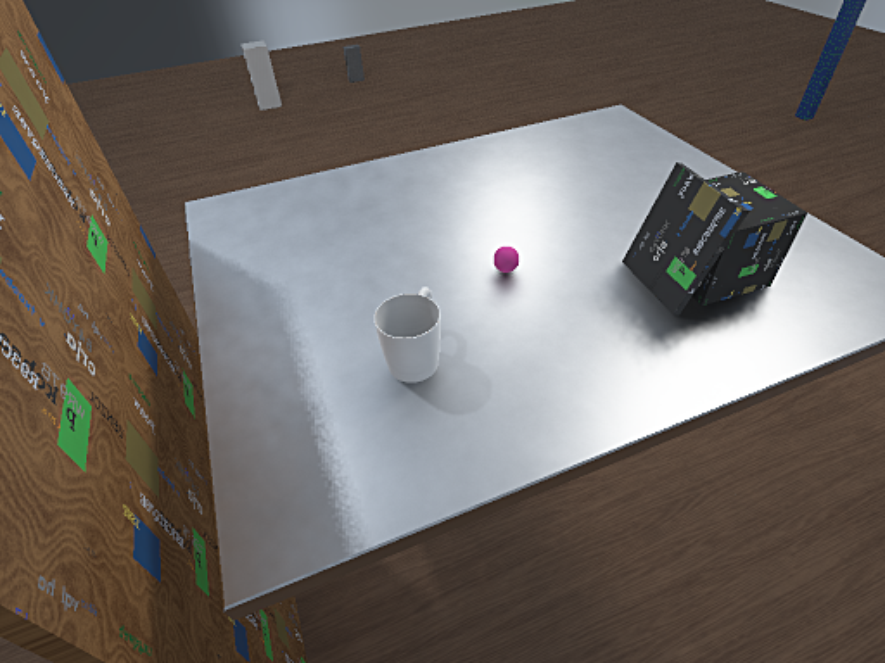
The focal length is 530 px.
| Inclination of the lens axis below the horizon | 45° |
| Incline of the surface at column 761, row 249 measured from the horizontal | 90° |
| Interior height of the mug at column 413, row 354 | 7.5 centimeters |
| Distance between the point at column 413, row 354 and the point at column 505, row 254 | 23.2 centimeters |
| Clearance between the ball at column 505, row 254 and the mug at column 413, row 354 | 12.9 centimeters |
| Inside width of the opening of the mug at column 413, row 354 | 7.1 centimeters |
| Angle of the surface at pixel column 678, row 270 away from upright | 18° |
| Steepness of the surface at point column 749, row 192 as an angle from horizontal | 0° |
